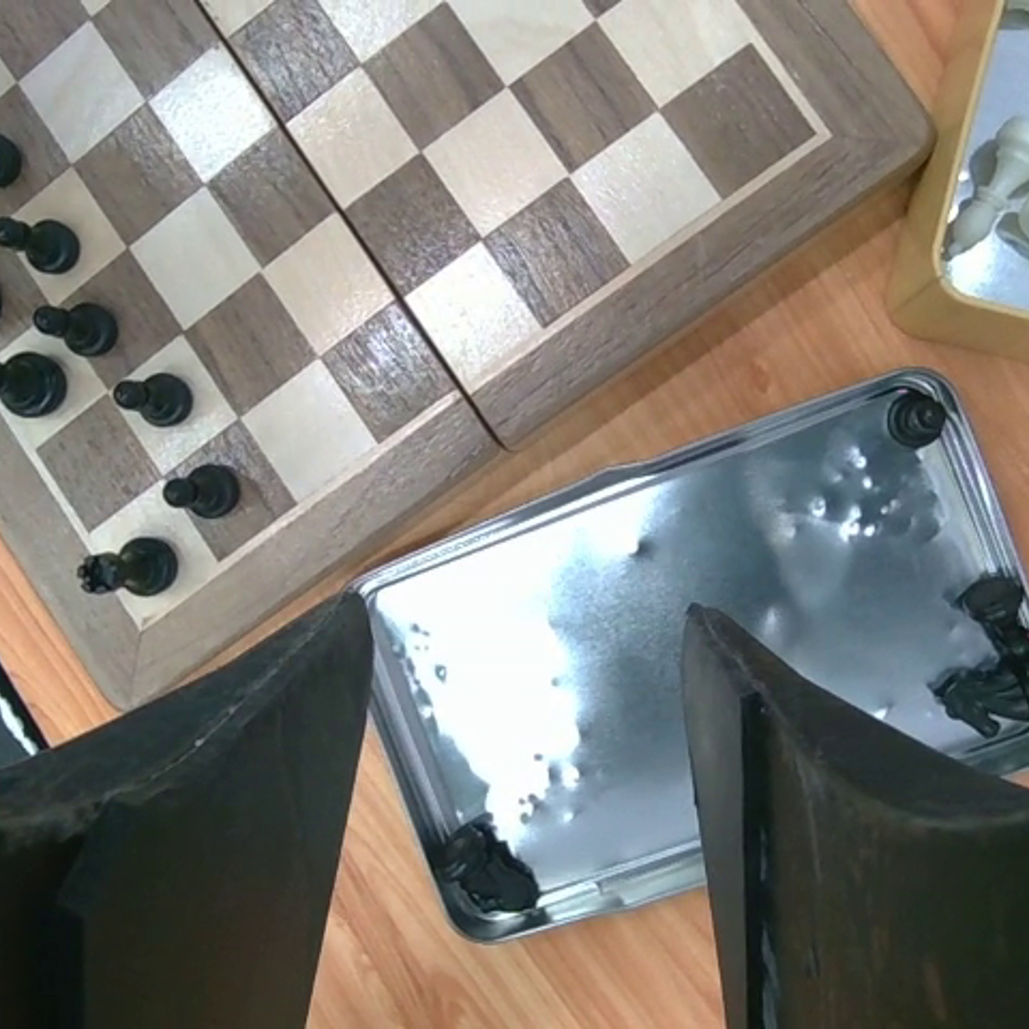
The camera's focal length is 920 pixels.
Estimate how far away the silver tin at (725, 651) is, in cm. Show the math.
Physical span ≈ 19.6 cm
Endpoints: (396, 770), (1013, 548)
Span in the image = √((1013 − 396)² + (770 − 548)²) = 656 px
Distance = focal length × physical span / span in the image = 920 × 19.6 / 656 = 27.5 cm
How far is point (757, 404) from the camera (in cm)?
27.5
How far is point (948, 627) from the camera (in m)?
0.269
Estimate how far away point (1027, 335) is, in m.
0.233
